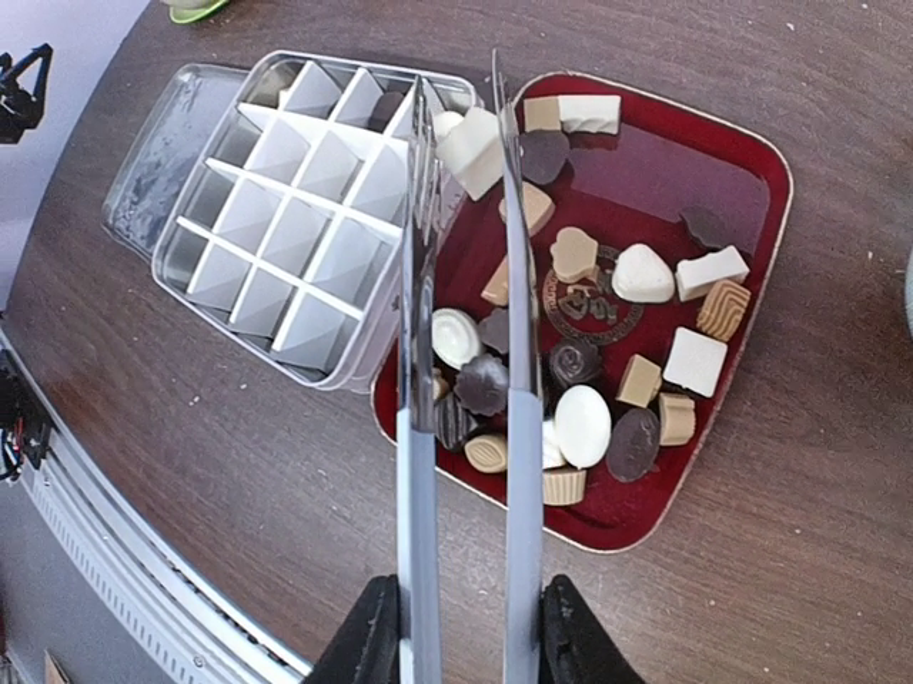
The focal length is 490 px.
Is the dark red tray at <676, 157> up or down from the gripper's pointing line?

up

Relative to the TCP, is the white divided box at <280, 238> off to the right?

No.

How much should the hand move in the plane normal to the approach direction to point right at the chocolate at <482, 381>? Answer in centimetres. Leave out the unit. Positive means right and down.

0.8, 2.9

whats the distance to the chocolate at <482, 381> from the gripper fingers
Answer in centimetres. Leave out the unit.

15.3

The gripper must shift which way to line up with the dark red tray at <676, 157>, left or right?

right

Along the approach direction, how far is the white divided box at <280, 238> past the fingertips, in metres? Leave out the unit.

0.202

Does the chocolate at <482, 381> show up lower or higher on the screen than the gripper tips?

Higher.

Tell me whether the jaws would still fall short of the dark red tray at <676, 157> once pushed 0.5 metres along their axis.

No.

